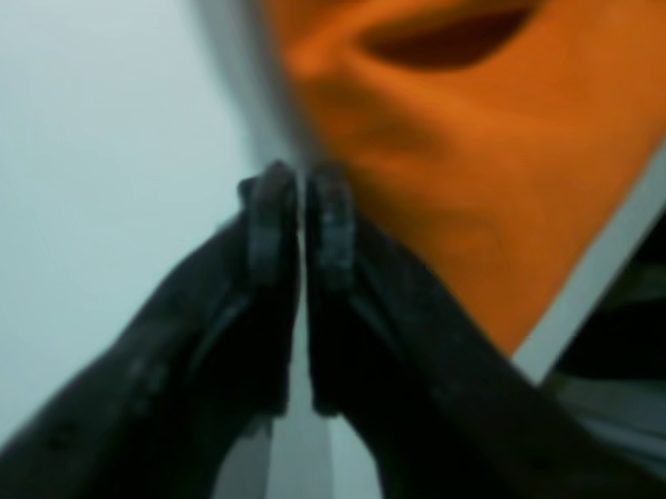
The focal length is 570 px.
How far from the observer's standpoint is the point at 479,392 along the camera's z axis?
0.212 ft

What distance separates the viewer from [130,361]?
0.07 meters

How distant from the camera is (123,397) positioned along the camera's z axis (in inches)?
2.50

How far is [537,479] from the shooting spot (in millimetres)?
54

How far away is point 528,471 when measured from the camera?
0.181 feet

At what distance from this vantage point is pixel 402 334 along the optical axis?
0.237 ft

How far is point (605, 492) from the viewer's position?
53mm

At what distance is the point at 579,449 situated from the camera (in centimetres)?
5.8
